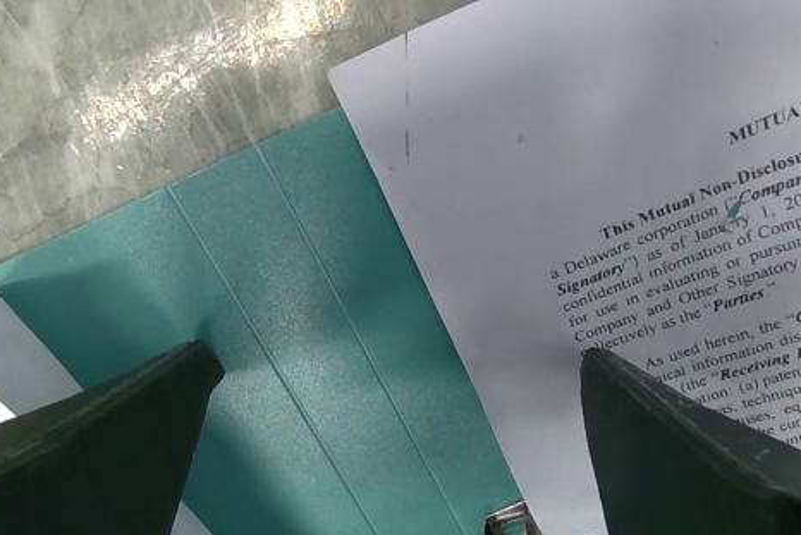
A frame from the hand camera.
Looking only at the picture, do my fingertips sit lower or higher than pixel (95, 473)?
higher
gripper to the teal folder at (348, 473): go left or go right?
left
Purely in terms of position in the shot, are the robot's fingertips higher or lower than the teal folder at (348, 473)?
higher
